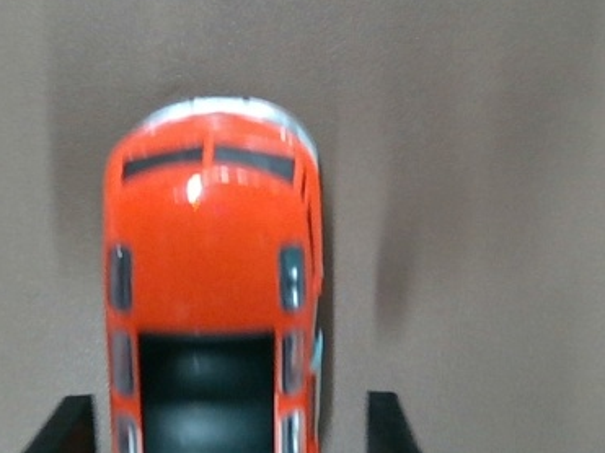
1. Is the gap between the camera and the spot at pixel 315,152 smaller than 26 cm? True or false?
True
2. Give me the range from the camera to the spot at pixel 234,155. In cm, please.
13.8
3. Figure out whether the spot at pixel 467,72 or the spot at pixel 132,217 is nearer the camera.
spot at pixel 132,217
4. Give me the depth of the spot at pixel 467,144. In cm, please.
16.9
